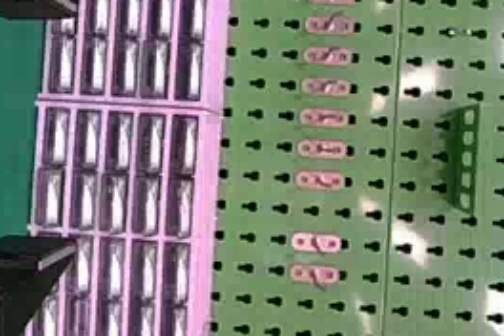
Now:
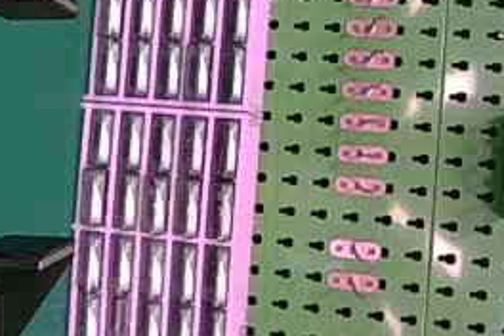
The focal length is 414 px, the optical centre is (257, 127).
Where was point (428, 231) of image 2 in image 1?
[386, 223]
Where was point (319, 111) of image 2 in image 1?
[280, 107]
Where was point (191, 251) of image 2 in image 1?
[151, 248]
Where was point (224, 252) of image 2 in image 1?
[184, 249]
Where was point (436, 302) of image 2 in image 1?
[394, 290]
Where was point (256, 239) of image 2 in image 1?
[219, 235]
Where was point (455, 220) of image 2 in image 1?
[411, 211]
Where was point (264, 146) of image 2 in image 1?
[225, 142]
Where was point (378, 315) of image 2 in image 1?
[339, 306]
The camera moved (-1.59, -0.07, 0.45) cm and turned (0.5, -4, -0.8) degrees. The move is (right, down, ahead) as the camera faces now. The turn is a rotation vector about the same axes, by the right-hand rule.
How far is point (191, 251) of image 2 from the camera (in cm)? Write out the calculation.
Same point in image 1: (151, 248)
Lens distortion: small
Without the rotation = (151, 248) rotated by (-0.5, 4, 0.8) degrees = (179, 249)
Disparity in x = 179 - 191 = -12 px
Pixels from centre = 179 - 257 = -78 px
Depth = (focal length * move right - pixels from centre * move ahead) / disparity = (414 * (-1.59) - (-78) * 0.45) / (-12) = (-658.26 - (-35.1)) / (-12) = -623.16 / (-12) = 51.9 cm
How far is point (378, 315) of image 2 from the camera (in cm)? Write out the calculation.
Same point in image 1: (339, 306)
Lens distortion: small
Without the rotation = (339, 306) rotated by (-0.5, 4, 0.8) degrees = (367, 315)
Disparity in x = 367 - 378 = -11 px
Pixels from centre = 367 - 257 = 110 px
Depth = (focal length * move right - pixels from centre * move ahead) / disparity = (414 * (-1.59) - 110 * 0.45) / (-11) = (-658.26 - 49.5) / (-11) = -707.76 / (-11) = 64.3 cm
